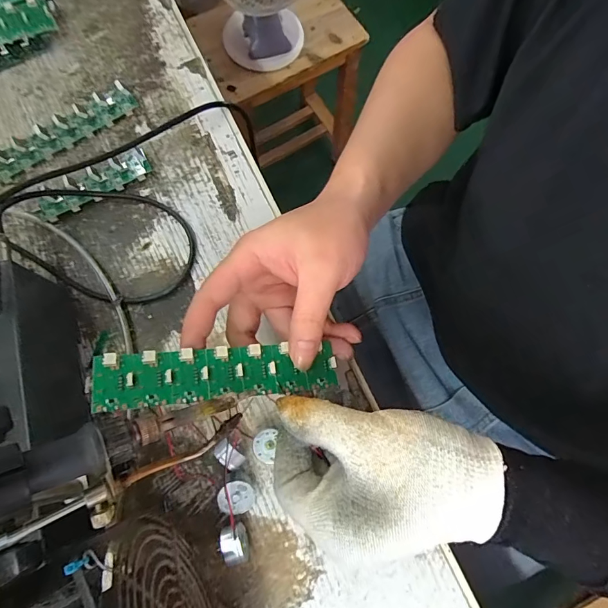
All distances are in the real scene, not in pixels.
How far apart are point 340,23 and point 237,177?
618mm

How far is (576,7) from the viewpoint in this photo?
0.23m

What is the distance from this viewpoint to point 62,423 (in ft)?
0.97

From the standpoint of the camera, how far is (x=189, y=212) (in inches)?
13.49

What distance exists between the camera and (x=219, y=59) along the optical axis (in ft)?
2.48

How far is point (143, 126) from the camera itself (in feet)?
1.19

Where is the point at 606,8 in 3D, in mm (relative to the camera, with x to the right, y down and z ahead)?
(157, -154, 214)

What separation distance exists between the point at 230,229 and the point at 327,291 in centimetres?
13.5

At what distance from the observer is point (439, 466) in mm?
193

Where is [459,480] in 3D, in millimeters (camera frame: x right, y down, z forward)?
(74, 84, 191)

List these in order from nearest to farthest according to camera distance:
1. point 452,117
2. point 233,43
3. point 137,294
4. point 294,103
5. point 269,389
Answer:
point 269,389
point 137,294
point 452,117
point 233,43
point 294,103

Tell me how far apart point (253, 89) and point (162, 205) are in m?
0.51

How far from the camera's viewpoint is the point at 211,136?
0.36 meters

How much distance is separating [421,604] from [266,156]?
3.202 feet

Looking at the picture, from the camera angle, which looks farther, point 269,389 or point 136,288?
point 136,288

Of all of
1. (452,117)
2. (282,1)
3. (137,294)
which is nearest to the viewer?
(137,294)

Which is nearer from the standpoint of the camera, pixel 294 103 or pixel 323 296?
pixel 323 296

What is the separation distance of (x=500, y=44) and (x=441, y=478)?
293 millimetres

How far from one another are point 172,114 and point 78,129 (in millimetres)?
82

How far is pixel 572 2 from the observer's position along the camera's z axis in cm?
22.8

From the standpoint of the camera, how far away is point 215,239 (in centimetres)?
33.6

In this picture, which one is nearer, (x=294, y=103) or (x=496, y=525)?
(x=496, y=525)

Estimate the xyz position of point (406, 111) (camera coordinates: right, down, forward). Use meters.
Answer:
(0.082, -0.154, 0.329)
